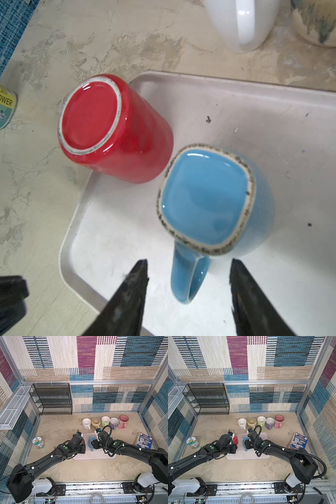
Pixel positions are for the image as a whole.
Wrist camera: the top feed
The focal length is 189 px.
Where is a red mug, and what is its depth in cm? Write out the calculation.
Position in the image: (97, 122)
Edges: (101, 172), (132, 89)
Span in the image = √((132 − 101)² + (172 − 89)²) = 89 px
Real span ≈ 7.9 cm
Distance from the camera = focal length × real span ÷ span in the image = 189 × 7.9 ÷ 89 = 16.8 cm
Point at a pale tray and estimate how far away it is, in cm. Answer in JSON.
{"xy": [330, 204], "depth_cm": 16.6}
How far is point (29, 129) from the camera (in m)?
0.342
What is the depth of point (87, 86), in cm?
17.7
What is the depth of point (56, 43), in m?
0.377
